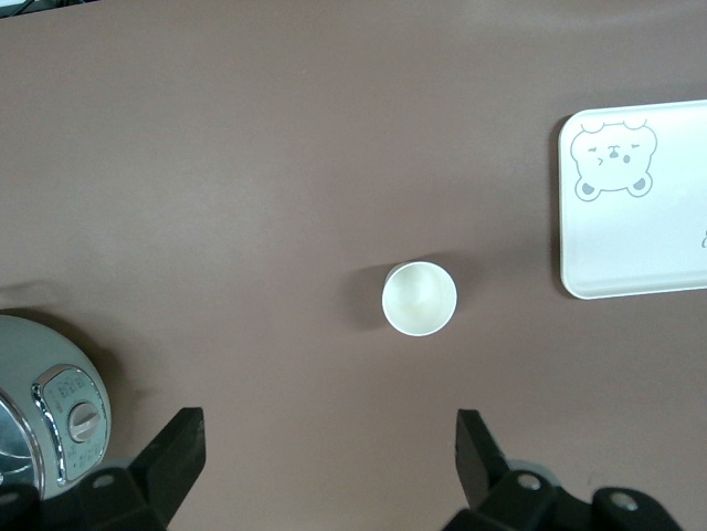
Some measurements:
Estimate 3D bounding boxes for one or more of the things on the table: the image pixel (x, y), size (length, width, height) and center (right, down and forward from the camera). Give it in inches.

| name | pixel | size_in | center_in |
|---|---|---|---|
| white cup | [419, 298] | [2.9, 2.7, 2.8] | [2.8, 1.3, 19.2] |

